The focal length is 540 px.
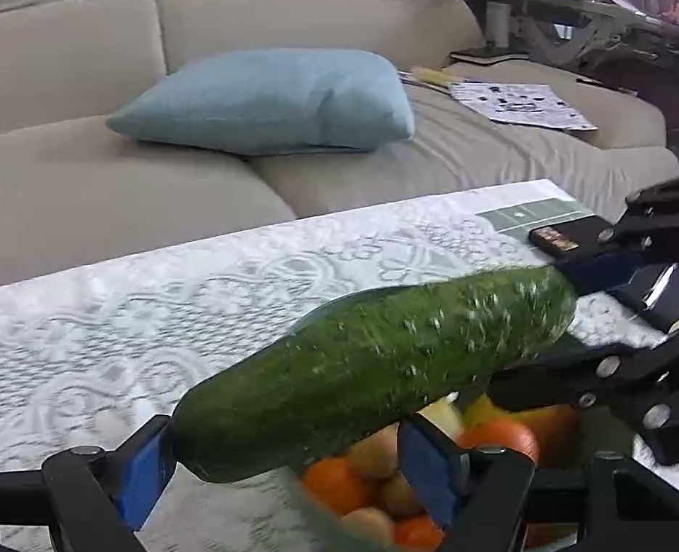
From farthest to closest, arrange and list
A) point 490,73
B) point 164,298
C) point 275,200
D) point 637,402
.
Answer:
point 490,73, point 275,200, point 164,298, point 637,402

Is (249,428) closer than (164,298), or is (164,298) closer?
(249,428)

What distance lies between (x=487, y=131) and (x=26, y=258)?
77.1cm

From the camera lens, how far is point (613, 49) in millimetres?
1428

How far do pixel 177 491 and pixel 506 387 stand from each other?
7.94 inches

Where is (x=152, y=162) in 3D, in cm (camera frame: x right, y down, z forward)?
(-25.9, -16.1, 71.8)

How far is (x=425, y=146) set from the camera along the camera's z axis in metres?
0.843

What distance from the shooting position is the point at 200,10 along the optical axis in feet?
3.706

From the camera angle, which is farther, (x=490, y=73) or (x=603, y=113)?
(x=490, y=73)

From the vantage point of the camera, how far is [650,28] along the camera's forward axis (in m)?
1.185

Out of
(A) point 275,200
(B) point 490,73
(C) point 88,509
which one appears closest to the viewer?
(C) point 88,509

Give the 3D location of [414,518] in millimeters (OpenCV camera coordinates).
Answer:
(37, 114, 238)

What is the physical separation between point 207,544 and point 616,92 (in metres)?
1.318

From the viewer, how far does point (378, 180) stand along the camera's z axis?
2.400ft

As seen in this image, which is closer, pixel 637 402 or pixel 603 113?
pixel 637 402

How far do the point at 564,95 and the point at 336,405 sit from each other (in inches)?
49.82

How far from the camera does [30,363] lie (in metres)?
0.365

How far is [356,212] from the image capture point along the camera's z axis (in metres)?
0.625

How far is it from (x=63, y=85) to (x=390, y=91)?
706mm

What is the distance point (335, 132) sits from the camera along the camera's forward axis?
74.9cm

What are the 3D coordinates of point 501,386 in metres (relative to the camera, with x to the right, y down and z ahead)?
(0.055, 0.037, 0.175)

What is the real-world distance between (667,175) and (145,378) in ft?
3.815

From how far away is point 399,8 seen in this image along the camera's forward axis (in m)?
1.364
